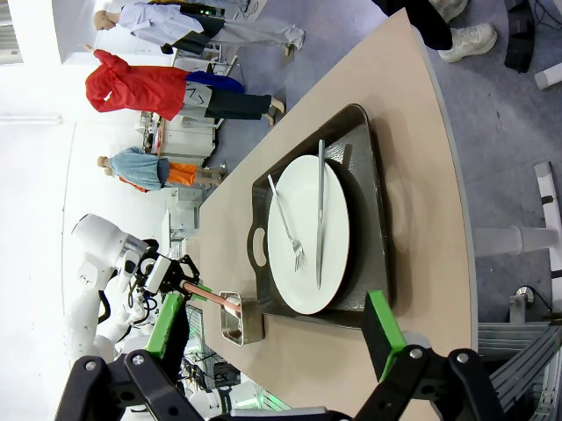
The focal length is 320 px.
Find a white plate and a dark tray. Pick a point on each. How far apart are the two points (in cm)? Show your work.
White plate: at (338, 245), depth ~ 43.6 cm
Dark tray: at (372, 175), depth ~ 40.0 cm
Gap in the image plane ~ 10.1 cm
Depth gap = 43.6 - 40.0 = 3.6 cm
Straight-line distance = sqrt(gap in the image plane**2 + depth gap**2) = sqrt(10.1**2 + 3.6**2) = 10.7 cm
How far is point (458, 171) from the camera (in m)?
0.291
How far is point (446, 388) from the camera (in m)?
0.085
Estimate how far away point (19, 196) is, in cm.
371.2
